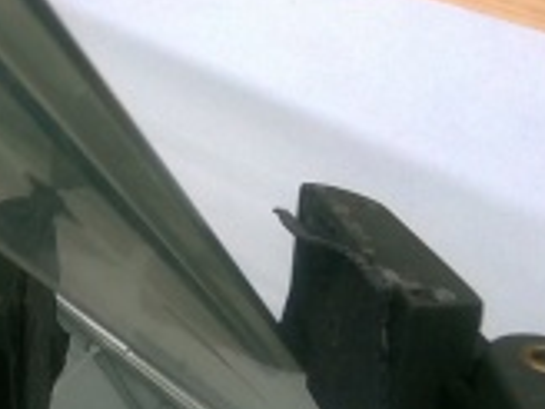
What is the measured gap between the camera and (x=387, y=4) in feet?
0.893

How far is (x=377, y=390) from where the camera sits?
0.083 m

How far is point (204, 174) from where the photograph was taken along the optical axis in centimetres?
23.2

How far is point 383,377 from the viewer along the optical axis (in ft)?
0.268

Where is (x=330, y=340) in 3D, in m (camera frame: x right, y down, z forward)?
(0.007, 0.018, 0.096)

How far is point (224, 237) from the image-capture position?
0.216 metres

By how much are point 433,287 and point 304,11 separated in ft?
0.685

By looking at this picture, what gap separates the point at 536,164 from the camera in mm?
222

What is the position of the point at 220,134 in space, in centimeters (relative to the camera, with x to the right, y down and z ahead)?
(-1.8, -2.3, 24.2)

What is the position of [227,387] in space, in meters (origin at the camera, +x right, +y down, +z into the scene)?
(-0.006, 0.025, 0.099)

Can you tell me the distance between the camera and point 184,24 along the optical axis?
0.281 m

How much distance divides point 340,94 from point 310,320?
0.510 feet

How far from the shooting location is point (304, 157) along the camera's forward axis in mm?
232

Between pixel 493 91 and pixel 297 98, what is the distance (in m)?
0.059

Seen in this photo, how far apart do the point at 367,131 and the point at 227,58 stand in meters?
0.061

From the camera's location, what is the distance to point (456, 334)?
0.265ft
